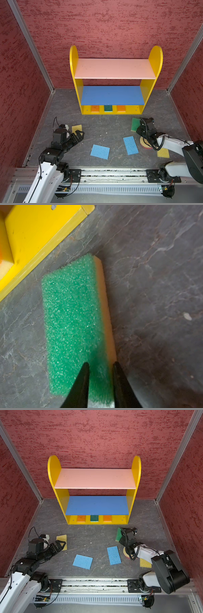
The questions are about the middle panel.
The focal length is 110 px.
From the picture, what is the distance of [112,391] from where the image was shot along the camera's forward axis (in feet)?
0.277

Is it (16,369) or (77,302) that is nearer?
(77,302)

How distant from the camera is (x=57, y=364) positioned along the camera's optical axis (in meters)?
0.109

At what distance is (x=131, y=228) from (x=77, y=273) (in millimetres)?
67

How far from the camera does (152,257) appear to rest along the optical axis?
0.327 feet

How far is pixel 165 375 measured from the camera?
90 mm

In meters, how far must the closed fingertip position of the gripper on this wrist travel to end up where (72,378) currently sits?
0.025

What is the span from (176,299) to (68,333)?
0.094 metres

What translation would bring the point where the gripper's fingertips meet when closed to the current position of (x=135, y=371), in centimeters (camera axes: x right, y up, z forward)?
(3.2, -0.4, 0.4)

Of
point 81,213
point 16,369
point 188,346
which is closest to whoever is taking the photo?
point 188,346

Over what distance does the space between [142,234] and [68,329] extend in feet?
0.351

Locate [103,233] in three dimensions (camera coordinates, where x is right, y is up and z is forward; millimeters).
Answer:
(2, 74, 121)

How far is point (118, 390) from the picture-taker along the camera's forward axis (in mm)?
70

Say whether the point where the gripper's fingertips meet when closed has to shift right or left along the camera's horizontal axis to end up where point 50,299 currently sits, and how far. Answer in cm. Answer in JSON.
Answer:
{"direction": "left", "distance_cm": 5.2}

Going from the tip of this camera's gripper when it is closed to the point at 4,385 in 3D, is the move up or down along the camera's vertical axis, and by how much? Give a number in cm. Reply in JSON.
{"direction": "down", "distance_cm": 6.9}

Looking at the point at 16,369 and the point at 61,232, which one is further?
the point at 16,369

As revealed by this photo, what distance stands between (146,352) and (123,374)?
0.029m

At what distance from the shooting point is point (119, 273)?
11.2 centimetres

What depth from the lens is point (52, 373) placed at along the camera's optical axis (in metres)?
0.113

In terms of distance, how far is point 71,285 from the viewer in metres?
0.108

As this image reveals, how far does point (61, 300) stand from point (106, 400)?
87 mm

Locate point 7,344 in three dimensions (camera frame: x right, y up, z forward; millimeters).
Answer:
(-153, -58, 183)

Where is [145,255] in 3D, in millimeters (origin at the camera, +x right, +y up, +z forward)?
(39, 43, 103)

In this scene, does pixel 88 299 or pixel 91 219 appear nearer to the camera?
pixel 88 299

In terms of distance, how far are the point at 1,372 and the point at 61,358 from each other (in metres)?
0.159

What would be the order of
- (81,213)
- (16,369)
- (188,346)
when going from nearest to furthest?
(188,346)
(81,213)
(16,369)

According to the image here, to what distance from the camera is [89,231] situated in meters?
0.130
